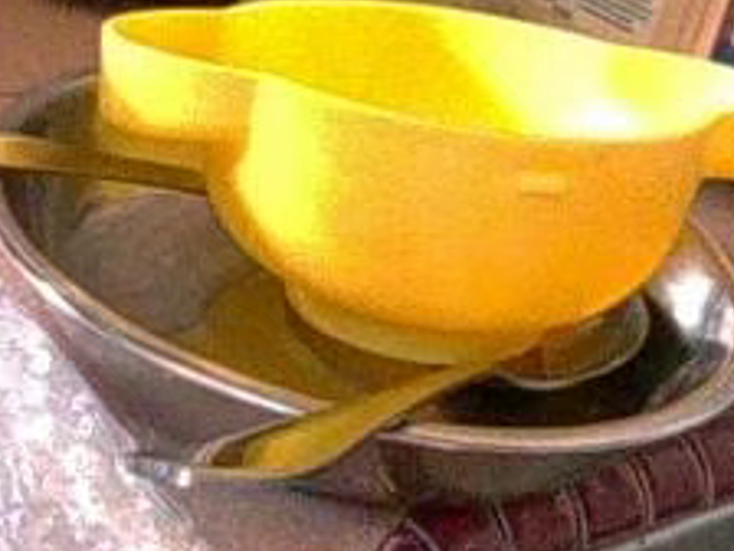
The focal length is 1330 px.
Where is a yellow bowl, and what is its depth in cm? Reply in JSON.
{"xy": [460, 182], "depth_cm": 23.9}
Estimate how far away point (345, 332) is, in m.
0.276
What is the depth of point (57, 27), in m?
0.438
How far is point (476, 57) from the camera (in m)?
0.320
